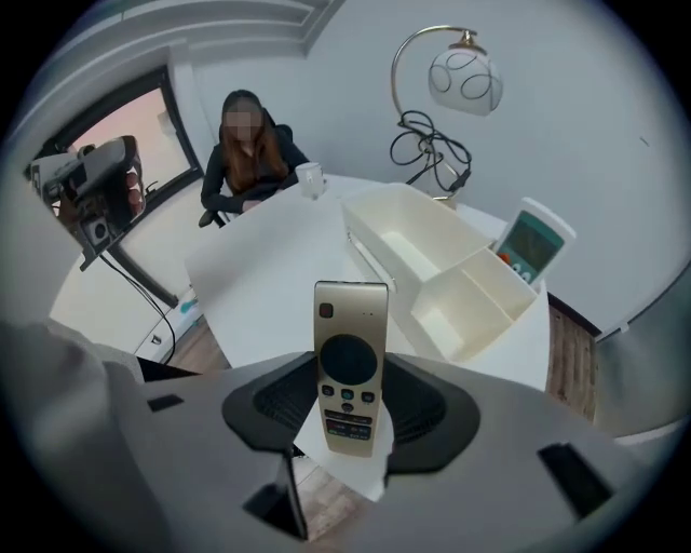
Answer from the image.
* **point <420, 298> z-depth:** 5.8 inches.
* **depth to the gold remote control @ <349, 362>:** 4.0 inches.
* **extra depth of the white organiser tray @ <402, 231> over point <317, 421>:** 6.4 inches.
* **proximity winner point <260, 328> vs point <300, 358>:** Point <300, 358>.
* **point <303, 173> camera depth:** 15.8 inches.
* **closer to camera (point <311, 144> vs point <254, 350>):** Point <254, 350>.
